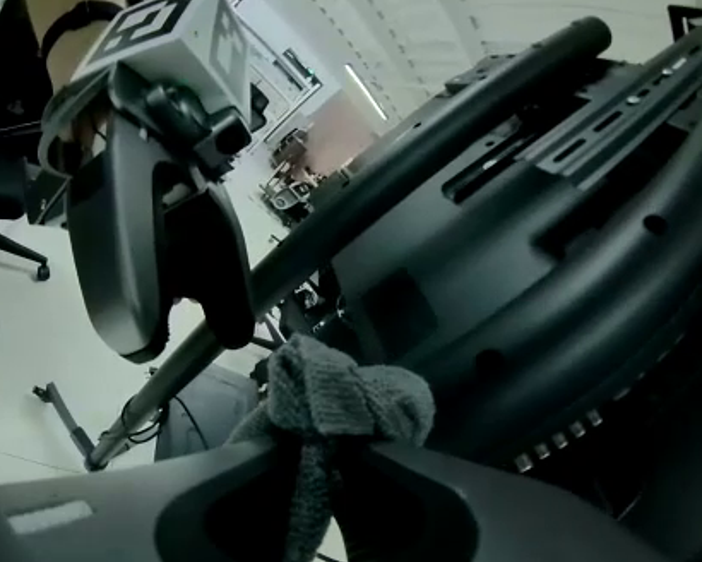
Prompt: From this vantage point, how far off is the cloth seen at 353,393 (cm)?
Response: 9.2 cm or so.

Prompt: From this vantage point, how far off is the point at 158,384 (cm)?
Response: 31.3 cm or so.

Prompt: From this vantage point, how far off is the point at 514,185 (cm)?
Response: 25.7 cm or so.

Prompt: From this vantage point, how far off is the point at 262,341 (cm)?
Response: 149.9 cm or so.

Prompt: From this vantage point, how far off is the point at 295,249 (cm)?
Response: 25.8 cm or so.

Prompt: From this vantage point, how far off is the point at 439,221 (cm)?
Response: 29.5 cm or so.

